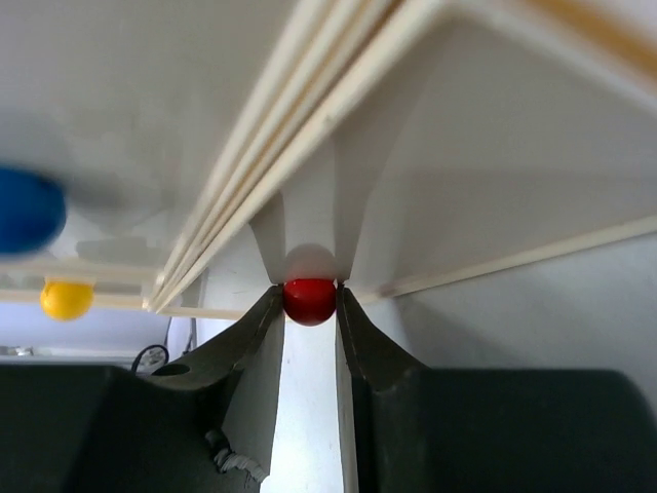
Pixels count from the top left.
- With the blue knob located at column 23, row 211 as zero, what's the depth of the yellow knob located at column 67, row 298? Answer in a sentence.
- From the camera, the yellow knob located at column 67, row 298 is more distant than the blue knob located at column 23, row 211 by 8.2 centimetres.
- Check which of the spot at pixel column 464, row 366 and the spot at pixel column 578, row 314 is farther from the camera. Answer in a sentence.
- For the spot at pixel column 464, row 366 versus the spot at pixel column 578, row 314, the deeper object is the spot at pixel column 464, row 366.
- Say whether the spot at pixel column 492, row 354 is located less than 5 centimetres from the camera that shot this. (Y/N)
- N
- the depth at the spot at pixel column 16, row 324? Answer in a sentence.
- The spot at pixel column 16, row 324 lies at roughly 71.8 centimetres from the camera.
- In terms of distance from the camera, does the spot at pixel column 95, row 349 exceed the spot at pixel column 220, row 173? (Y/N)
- Y
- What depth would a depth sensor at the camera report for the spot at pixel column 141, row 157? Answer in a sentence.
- The spot at pixel column 141, row 157 is at a depth of 7.5 centimetres.
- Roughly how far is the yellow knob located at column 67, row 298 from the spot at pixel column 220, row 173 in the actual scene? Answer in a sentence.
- The yellow knob located at column 67, row 298 and the spot at pixel column 220, row 173 are 11.9 centimetres apart.
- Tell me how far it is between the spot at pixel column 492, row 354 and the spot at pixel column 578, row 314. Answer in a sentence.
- The segment joining the spot at pixel column 492, row 354 and the spot at pixel column 578, row 314 has a length of 2.7 centimetres.
